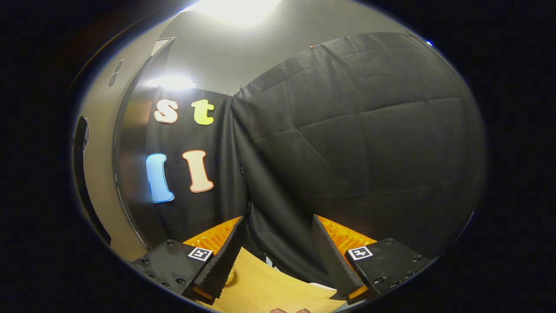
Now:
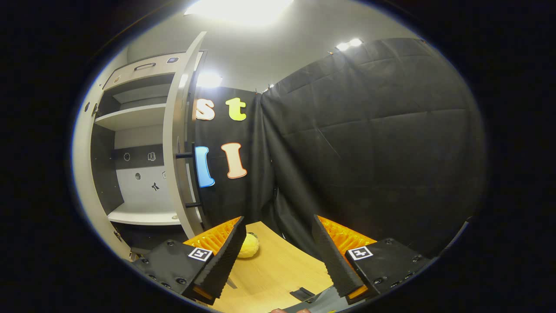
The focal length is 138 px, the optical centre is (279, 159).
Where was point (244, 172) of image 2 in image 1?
[210, 185]
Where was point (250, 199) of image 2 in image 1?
[220, 216]
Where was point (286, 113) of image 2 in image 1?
[257, 114]
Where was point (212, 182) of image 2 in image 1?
[171, 197]
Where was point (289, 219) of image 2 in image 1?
[268, 237]
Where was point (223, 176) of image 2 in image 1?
[185, 190]
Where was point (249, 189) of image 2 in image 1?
[218, 204]
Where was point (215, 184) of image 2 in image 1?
[175, 198]
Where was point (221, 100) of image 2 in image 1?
[187, 101]
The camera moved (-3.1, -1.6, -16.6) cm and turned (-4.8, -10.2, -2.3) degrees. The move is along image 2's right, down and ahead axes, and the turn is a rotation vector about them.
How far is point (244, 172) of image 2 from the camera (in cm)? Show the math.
In image 1: (210, 185)
Lens distortion: too large to triangulate
Depth ≈ 111.6 cm
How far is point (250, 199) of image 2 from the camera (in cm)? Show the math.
In image 1: (220, 216)
Lens distortion: too large to triangulate
Depth ≈ 110.4 cm
